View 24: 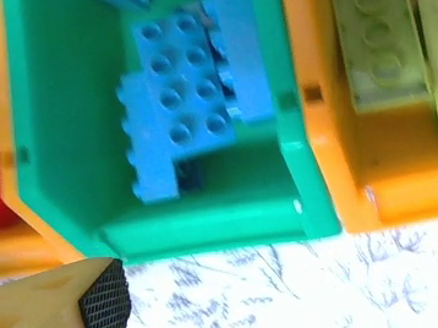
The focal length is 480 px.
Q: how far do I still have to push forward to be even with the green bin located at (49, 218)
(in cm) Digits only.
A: 9.1
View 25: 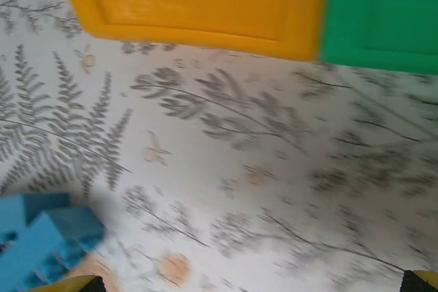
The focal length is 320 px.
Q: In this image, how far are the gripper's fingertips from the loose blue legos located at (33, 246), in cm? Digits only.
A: 13.2
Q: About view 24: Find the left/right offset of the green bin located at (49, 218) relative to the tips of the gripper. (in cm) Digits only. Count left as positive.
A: +10.0
